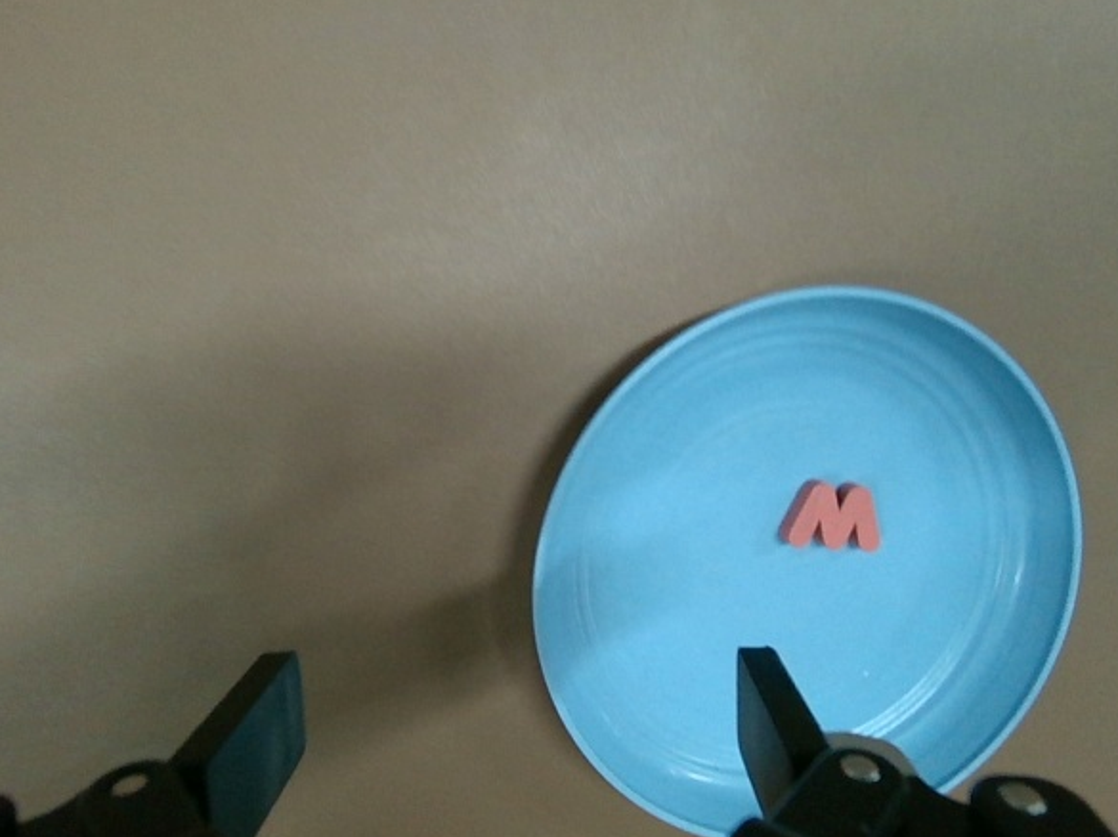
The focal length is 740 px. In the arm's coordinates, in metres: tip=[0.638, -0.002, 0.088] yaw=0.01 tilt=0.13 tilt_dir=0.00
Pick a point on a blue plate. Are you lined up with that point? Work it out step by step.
Blue plate: at (920, 644)
Spot straight below the gripper: (500, 533)
Error right in the picture ≈ 0.156 m
Error up in the picture ≈ -0.053 m
Picture right, in the arm's axes = (cos(yaw), sin(yaw)) = (cos(0.01), sin(0.01)) = (1.000, 0.010)
Picture up, in the arm's axes = (-sin(yaw), cos(yaw)) = (-0.010, 1.000)
Move = error right · picture right + error up · picture up = 0.156 · (1.000, 0.010) + (-0.053) · (-0.010, 1.000) = (0.157, -0.051) m
Goal = tip + move = (0.638, -0.002) + (0.157, -0.051) = (0.795, -0.053) m
Length of the move = √(0.157² + (-0.051)²) = 0.165 m
Lined up (within 0.02 m)? 0.165 ≥ 0.02, so no
